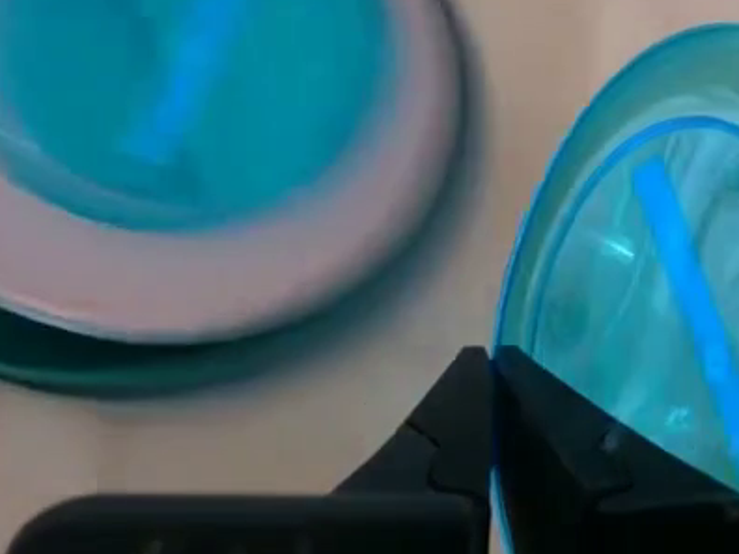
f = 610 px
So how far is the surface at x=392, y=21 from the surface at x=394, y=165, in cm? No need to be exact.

approx. 6 cm

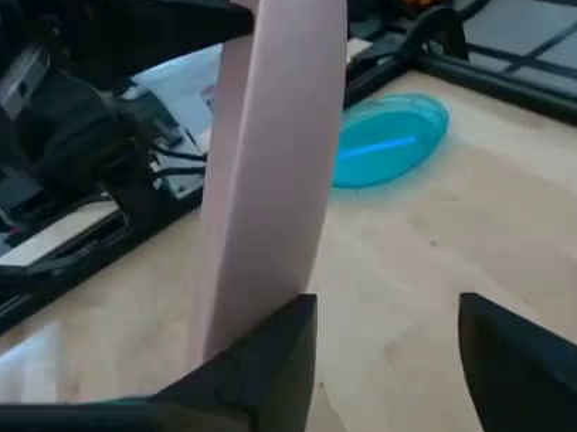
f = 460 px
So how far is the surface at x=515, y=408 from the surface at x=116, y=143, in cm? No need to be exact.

approx. 47 cm

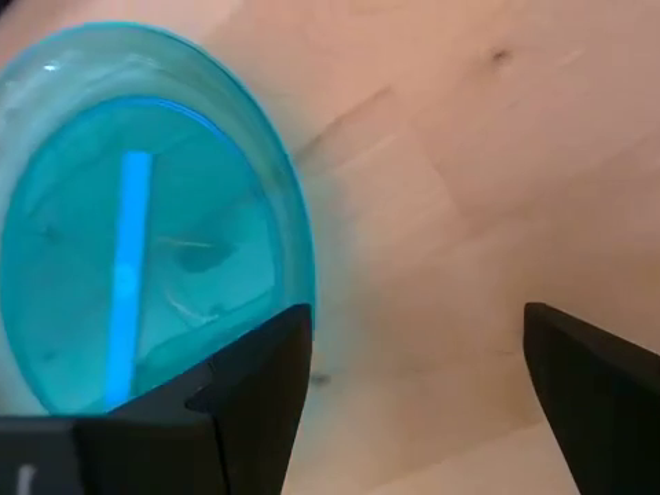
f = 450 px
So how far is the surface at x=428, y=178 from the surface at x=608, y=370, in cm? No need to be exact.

approx. 6 cm

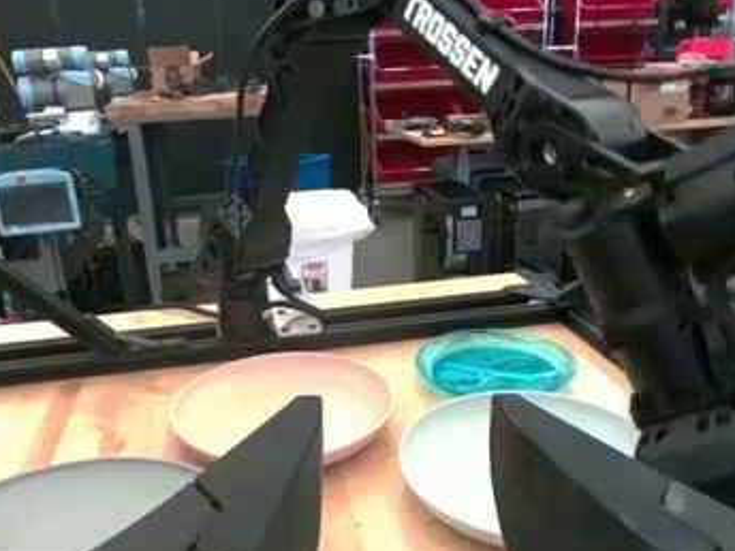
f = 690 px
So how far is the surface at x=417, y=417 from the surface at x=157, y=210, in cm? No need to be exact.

approx. 238 cm

